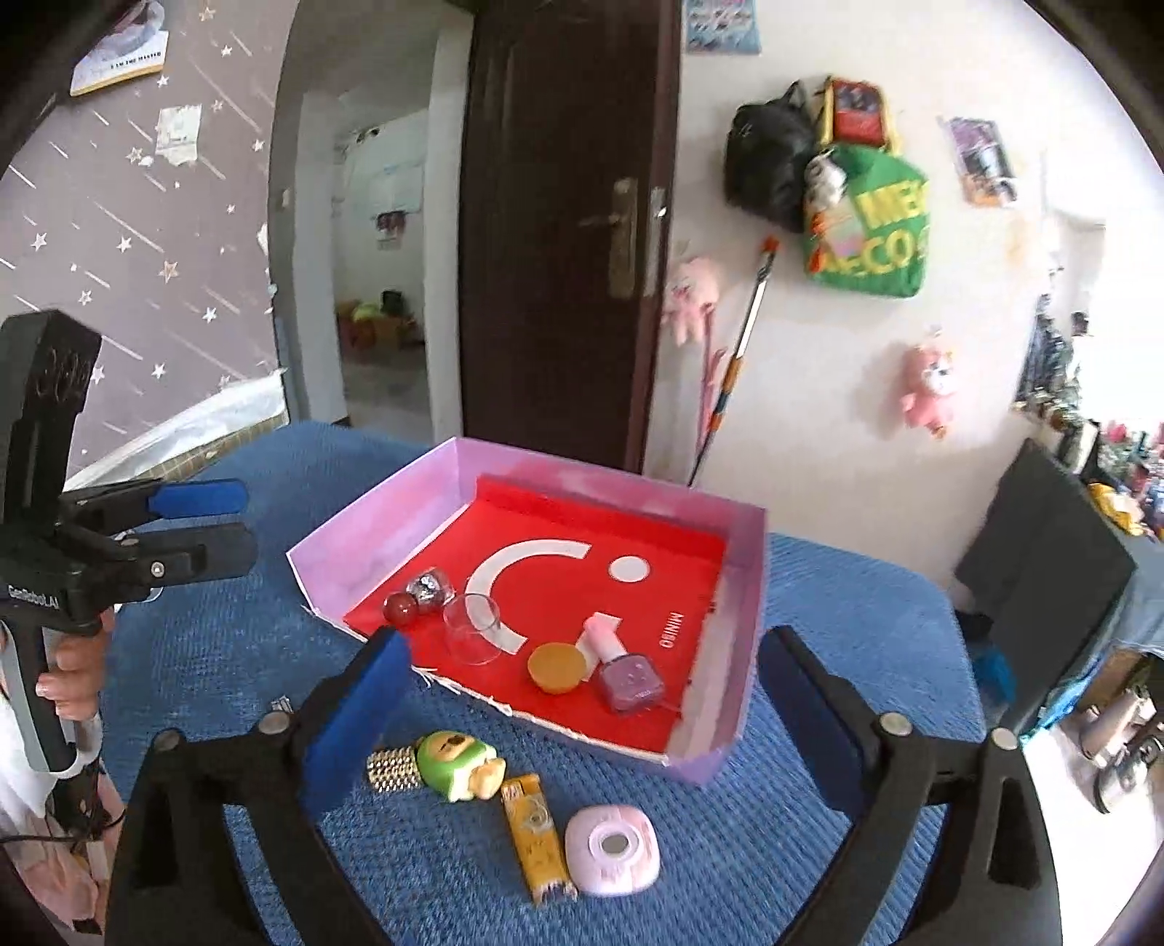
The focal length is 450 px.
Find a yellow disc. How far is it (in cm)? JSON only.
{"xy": [557, 666], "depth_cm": 27.9}
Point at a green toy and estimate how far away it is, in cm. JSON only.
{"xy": [455, 765], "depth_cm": 19.8}
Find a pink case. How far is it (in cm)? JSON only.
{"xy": [613, 850], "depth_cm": 17.0}
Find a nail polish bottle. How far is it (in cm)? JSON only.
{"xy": [626, 674], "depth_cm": 27.1}
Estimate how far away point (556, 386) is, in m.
1.15
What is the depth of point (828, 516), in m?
1.27
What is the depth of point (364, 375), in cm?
346.8
